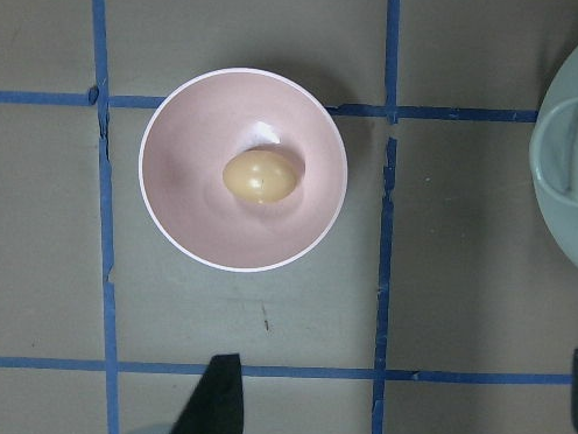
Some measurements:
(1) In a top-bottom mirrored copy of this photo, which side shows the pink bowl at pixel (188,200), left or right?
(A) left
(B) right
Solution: (A) left
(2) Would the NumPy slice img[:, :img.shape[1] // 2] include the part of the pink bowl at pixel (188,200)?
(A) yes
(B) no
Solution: (A) yes
